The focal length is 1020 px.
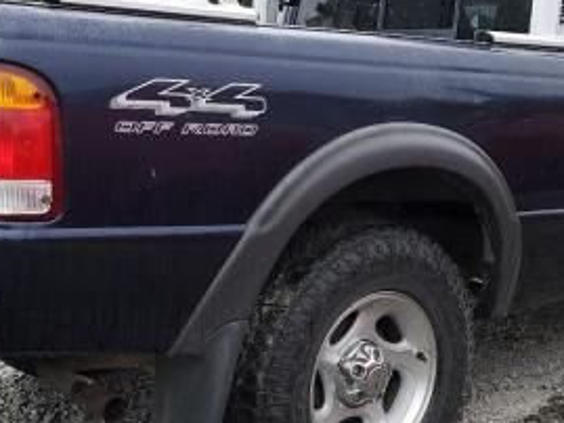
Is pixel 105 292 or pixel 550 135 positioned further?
pixel 550 135

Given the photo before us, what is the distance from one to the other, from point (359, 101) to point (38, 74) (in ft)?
3.01

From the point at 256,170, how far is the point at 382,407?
0.96m

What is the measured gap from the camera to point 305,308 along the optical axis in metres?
2.73

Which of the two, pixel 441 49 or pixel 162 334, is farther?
pixel 441 49

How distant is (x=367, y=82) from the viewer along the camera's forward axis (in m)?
2.83

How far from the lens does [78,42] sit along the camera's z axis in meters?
2.32

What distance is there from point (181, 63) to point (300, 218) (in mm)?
514

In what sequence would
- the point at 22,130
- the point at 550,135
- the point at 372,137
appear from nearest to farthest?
the point at 22,130
the point at 372,137
the point at 550,135

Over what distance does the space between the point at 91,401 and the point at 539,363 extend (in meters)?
2.38

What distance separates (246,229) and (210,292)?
182mm

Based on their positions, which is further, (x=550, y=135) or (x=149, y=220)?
(x=550, y=135)

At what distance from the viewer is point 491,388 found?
4.09 meters

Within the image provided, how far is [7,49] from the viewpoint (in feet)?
7.40

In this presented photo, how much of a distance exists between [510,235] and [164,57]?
54.8 inches

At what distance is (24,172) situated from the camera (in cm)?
228

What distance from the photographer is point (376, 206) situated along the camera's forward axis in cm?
314

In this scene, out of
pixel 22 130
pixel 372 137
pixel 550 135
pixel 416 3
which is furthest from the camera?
pixel 416 3

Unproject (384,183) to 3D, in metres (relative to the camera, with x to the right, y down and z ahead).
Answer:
(0.30, -0.08, 2.99)

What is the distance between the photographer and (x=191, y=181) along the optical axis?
96.9 inches

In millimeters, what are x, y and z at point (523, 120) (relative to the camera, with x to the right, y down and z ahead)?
(769, -288, 3269)

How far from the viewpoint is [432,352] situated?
3.12 meters

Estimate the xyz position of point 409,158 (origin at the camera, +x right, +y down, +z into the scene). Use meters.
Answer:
(0.36, -0.15, 2.88)
